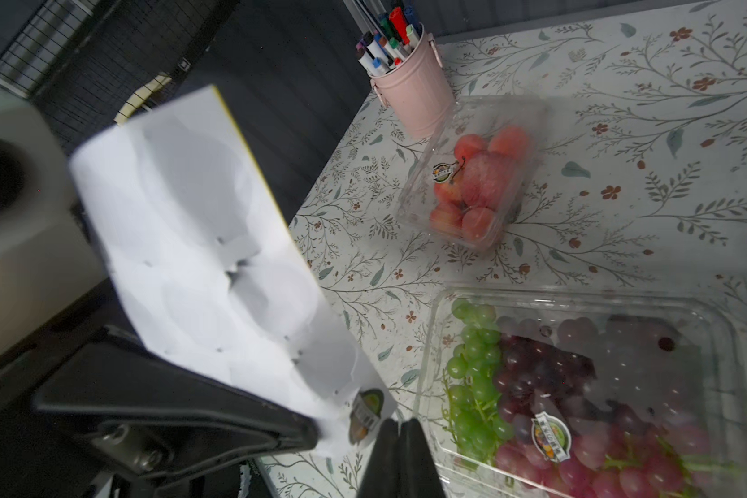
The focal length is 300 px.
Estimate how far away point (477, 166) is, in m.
0.32
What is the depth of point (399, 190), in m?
0.48
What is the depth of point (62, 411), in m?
0.08
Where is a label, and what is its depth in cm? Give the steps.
Pixel: (550, 434)
Opposite edges: (539, 449), (566, 424)
Apparent span = √((566 − 539)² + (449 − 424)²) = 37 px
Real span ≈ 2.1 cm
Distance = focal length × real span ÷ apparent span = 300 × 2.1 ÷ 37 = 17.0 cm
